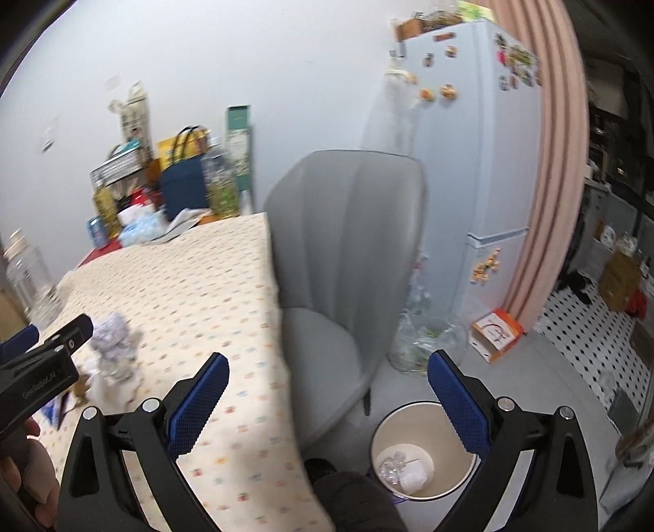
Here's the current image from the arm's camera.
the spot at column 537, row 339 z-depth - 105 cm.
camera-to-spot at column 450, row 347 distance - 88 cm.
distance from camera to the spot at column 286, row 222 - 68 cm.
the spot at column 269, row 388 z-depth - 23 cm.
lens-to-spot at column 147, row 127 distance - 70 cm.
